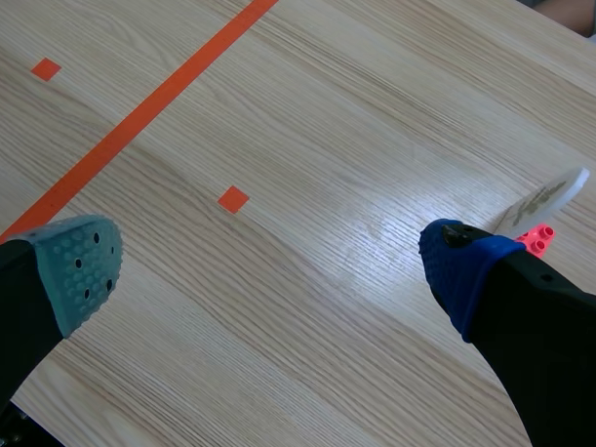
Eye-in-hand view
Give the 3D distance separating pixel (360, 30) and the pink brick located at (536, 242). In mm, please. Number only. 274
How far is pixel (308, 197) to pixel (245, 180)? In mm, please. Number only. 57
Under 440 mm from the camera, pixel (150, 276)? Yes
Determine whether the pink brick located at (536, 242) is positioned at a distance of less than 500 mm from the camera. Yes
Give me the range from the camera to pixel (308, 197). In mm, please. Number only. 334
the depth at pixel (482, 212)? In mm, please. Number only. 342
